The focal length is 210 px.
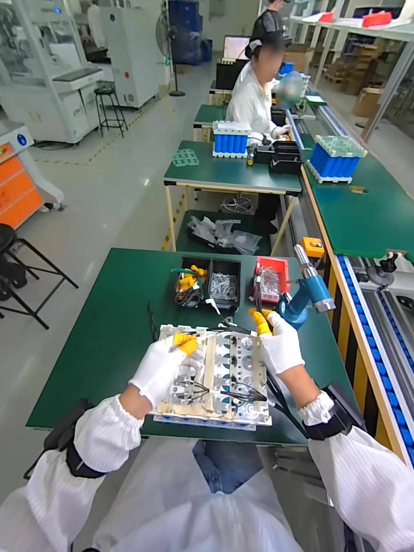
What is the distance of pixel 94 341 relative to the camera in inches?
29.31

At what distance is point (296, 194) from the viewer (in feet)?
4.42

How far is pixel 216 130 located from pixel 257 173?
40.4 cm

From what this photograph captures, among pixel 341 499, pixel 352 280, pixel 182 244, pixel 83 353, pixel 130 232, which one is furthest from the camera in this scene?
pixel 130 232

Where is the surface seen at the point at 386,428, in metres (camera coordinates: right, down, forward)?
(0.421, 0.357, 0.499)

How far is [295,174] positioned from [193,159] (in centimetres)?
71.3

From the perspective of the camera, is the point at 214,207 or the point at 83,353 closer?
the point at 83,353

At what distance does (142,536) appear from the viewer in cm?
34.8

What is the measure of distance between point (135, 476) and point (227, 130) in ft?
5.79

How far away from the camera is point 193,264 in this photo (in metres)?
0.78

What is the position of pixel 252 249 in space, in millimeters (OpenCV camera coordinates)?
(388, -226, 1817)

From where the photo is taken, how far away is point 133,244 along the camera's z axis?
254.8cm

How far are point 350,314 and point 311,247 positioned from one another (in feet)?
1.04

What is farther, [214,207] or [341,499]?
[214,207]

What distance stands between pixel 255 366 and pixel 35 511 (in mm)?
385

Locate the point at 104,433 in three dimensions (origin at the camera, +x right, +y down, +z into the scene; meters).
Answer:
(-0.138, 0.212, 0.287)

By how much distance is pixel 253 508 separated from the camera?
29.7cm

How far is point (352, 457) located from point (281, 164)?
4.942ft

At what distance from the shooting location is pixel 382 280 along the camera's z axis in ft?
3.23

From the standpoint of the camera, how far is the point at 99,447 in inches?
11.38

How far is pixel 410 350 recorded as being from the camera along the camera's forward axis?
3.660ft

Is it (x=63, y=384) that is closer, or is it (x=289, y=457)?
(x=63, y=384)

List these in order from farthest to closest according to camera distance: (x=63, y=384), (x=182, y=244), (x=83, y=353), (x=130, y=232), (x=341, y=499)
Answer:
(x=130, y=232) → (x=182, y=244) → (x=83, y=353) → (x=63, y=384) → (x=341, y=499)
